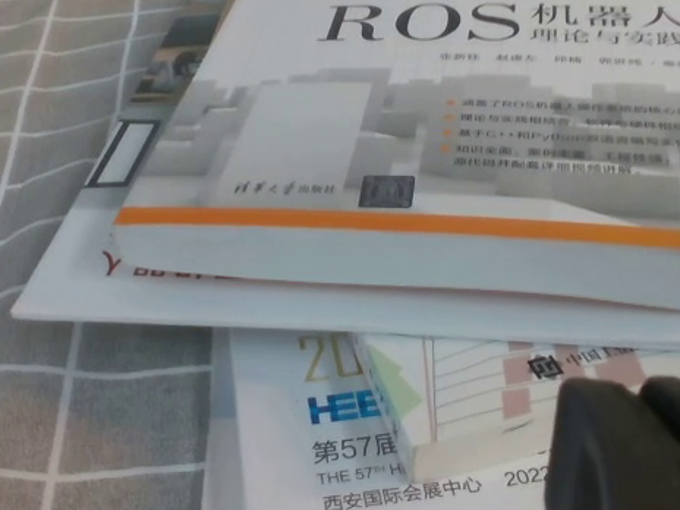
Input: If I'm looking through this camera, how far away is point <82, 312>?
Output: Approx. 26.5 centimeters.
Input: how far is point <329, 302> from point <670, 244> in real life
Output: Approx. 9.3 centimeters.
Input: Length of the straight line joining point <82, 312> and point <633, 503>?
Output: Approx. 20.8 centimeters.
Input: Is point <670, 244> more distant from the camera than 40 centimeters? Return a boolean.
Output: False
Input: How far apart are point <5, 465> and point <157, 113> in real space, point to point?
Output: Approx. 14.8 centimeters.
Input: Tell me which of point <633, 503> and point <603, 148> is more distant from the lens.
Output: Point <603, 148>.
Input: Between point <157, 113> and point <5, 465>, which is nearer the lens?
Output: Point <5, 465>.
